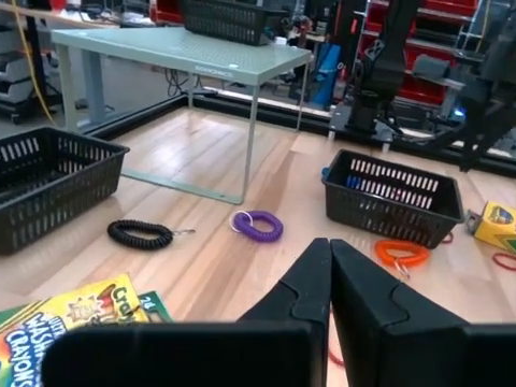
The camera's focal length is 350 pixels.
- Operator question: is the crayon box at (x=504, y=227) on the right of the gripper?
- yes
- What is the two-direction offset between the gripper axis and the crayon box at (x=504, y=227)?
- right 24.1 cm and down 12.4 cm
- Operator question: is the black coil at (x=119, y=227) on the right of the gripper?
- no
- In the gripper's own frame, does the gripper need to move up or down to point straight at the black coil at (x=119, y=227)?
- down
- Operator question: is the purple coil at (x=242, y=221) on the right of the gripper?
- no
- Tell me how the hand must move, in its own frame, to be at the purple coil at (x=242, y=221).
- left 7.2 cm, down 9.9 cm and forward 24.8 cm
